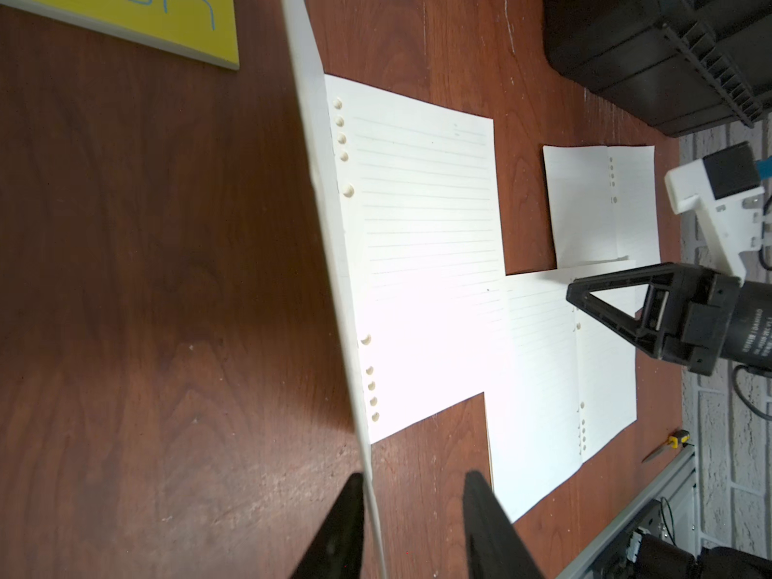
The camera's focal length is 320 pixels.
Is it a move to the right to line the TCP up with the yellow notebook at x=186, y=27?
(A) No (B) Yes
A
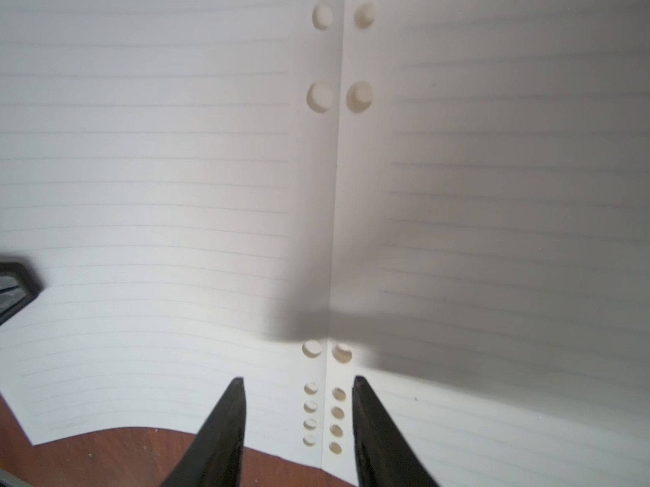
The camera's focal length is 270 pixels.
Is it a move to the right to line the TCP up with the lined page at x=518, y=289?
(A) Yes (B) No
A
